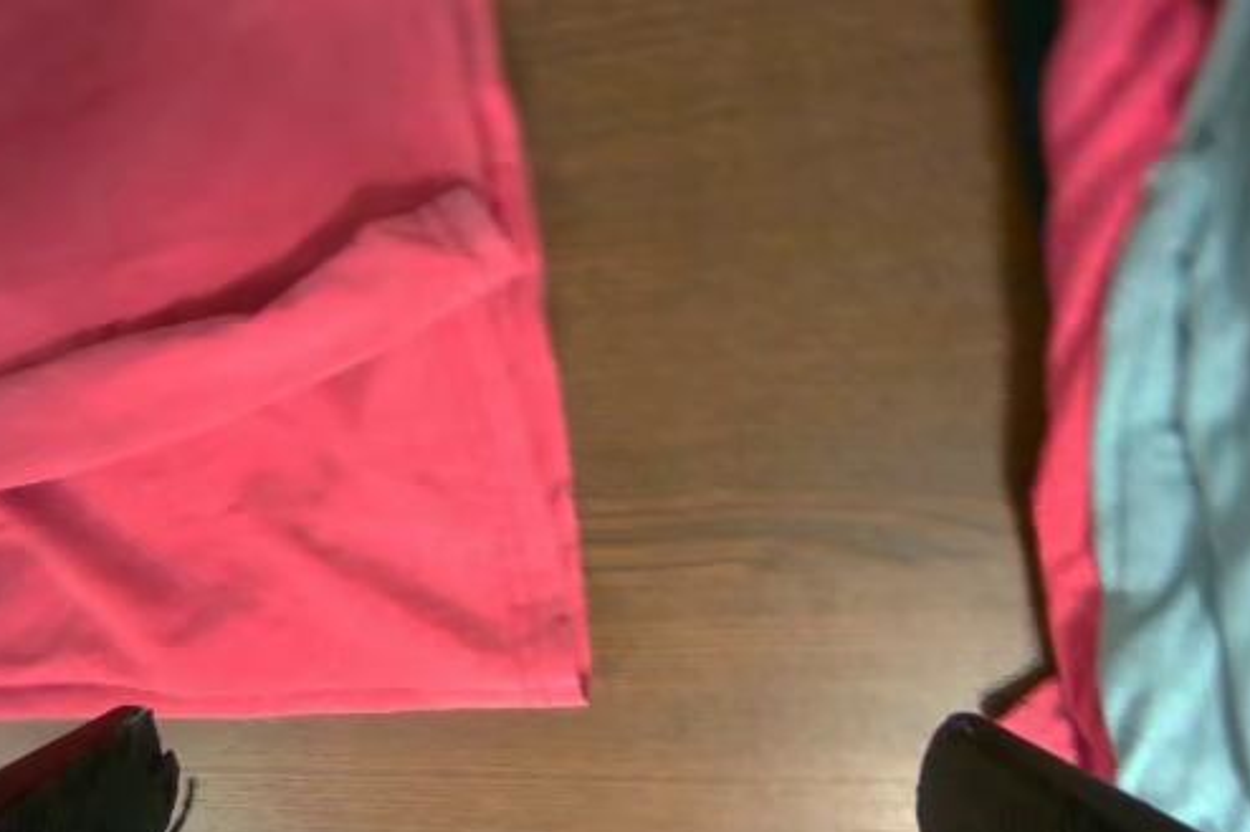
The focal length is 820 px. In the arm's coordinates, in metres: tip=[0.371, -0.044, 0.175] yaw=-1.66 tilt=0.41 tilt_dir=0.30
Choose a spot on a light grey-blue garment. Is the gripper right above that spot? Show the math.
Light grey-blue garment: at (1228, 400)
Spot straight below the gripper: (636, 527)
Error right in the image ≈ 0.156 m
Error up in the image ≈ 0.043 m
Image right, in the arm's axes = (cos(yaw), sin(yaw)) = (cos(-1.66), sin(-1.66)) = (-0.089, -0.996)
Image up, in the arm's axes = (-sin(yaw), cos(yaw)) = (0.996, -0.089)
Move = error right × image right + error up × image up = 0.156 × (-0.089, -0.996) + 0.043 × (0.996, -0.089) = (0.029, -0.159) m
Target = tip + move = (0.371, -0.044) + (0.029, -0.159) = (0.400, -0.203) m
Length of the move = √(0.029² + (-0.159)²) = 0.162 m
Lined up (within 0.02 m)? 0.162 ≥ 0.02, so no
